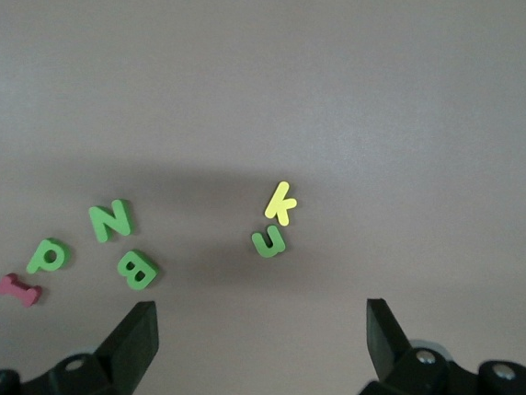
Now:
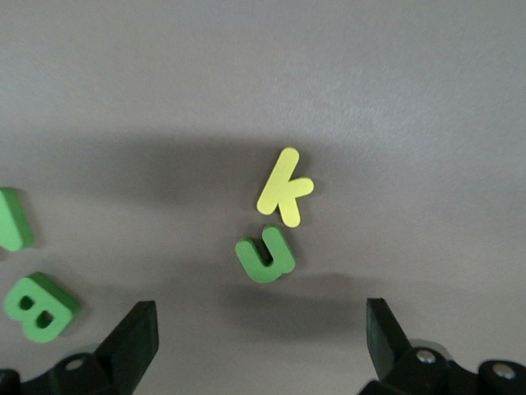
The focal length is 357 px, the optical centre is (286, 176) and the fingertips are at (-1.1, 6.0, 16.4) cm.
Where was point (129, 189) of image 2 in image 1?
[189, 201]
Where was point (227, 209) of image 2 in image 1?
[247, 215]
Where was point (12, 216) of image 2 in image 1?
[126, 216]
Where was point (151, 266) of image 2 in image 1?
[200, 247]
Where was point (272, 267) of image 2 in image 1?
[272, 248]
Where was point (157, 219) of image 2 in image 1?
[205, 219]
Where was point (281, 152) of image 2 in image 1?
[279, 184]
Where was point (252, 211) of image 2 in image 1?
[262, 216]
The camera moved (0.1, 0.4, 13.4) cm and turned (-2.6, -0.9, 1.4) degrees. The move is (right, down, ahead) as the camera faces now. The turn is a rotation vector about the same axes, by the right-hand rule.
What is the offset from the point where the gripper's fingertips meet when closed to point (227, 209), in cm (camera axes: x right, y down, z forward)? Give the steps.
In image 1: (247, 215)
Lens distortion: small
Corrected for the turn = (247, 215) rotated by (2.6, 0.9, -1.4) degrees = (254, 199)
Disparity in x = 254 - 227 = 27 px
Pixels from centre = 254 - 286 = -32 px
Depth = (focal length × move right - pixels from centre × move ahead) / disparity = (357 × 0.1 - (-32) × 13.4) / 27 = (35.7 - (-428.8)) / 27 = 464.5 / 27 = 17.2 cm
Right of the camera = (x - centre x) × depth / focal length = (227 - 286) × 17.2 / 357 = -2.8 cm
Down from the camera = (y - centre y) × depth / focal length = (209 - 176) × 17.2 / 357 = 1.6 cm
Offset = (right, down, depth) - fingertips = (-2.8, 1.6, 17.2) - (-1.1, 6.0, 16.4) = (-1.7, -4.4, 0.8) cm
Between the fingers? no
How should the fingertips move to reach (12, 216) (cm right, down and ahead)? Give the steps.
In image 1: (126, 216)
Lens distortion: small
Corrected for the turn = (126, 216) rotated by (2.6, 0.9, -1.4) degrees = (134, 203)
Disparity in x = 134 - 12 = 122 px
Pixels from centre = 134 - 286 = -152 px
Depth = (focal length × move right - pixels from centre × move ahead) / disparity = (357 × 0.1 - (-152) × 13.4) / 122 = (35.7 - (-2036.8)) / 122 = 2072.5 / 122 = 17.0 cm
Right of the camera ≈ -13.2 cm
Down from the camera ≈ 1.9 cm
Offset = (right, down, depth) - fingertips = (-13.2, 1.9, 17.0) - (-1.1, 6.0, 16.4) = (-12.1, -4.1, 0.6) cm
Between the fingers? no
